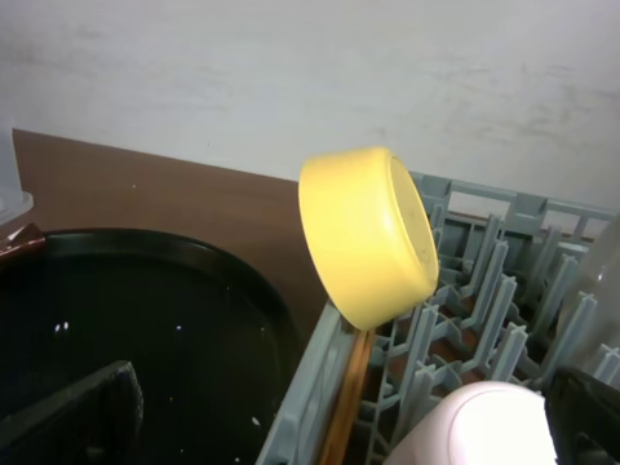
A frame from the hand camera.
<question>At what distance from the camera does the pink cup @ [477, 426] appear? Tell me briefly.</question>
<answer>0.136 meters from the camera.</answer>
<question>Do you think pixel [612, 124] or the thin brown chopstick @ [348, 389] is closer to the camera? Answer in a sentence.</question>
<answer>The thin brown chopstick @ [348, 389] is the nearer one.</answer>
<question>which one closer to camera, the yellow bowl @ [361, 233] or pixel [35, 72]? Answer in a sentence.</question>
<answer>I'd say the yellow bowl @ [361, 233].</answer>
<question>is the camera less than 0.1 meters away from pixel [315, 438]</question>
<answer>no</answer>
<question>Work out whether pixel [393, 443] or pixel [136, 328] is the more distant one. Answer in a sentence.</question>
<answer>Pixel [136, 328] lies farther out.</answer>
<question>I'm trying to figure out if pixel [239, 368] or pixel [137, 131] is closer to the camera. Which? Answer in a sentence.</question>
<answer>I'd say pixel [239, 368].</answer>
